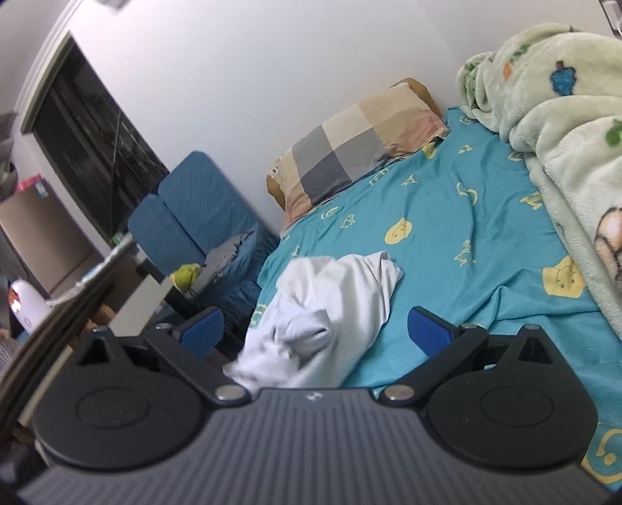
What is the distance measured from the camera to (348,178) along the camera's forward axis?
1.018 m

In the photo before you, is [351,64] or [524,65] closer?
[524,65]

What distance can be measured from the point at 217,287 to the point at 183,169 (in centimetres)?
69.1

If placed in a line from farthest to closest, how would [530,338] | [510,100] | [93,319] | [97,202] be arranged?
[97,202]
[93,319]
[510,100]
[530,338]

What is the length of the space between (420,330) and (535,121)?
15.10 inches

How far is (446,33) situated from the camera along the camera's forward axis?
1.010m

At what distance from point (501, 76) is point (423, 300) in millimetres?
462

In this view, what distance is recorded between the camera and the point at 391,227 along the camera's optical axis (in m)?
0.631

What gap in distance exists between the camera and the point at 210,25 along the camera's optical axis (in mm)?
1090

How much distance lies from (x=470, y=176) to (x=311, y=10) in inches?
44.06

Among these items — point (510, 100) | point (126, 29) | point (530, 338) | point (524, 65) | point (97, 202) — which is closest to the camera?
point (530, 338)

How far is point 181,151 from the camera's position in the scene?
1415mm

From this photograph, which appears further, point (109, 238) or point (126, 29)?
point (109, 238)

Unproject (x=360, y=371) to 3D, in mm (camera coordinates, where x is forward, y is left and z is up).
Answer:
(363, -62, -181)

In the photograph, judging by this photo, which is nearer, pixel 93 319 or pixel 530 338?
pixel 530 338

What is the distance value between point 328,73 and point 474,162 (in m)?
0.897

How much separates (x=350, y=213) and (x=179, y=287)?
0.947 m

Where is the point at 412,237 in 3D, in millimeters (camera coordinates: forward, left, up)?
(548, -190, 4)

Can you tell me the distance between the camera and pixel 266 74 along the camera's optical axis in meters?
1.216

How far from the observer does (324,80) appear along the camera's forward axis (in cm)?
121.8

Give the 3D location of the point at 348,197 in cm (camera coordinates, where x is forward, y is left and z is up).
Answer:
(93.7, -10.8, 14.0)

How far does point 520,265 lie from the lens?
32.7 centimetres

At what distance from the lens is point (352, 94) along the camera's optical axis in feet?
4.058
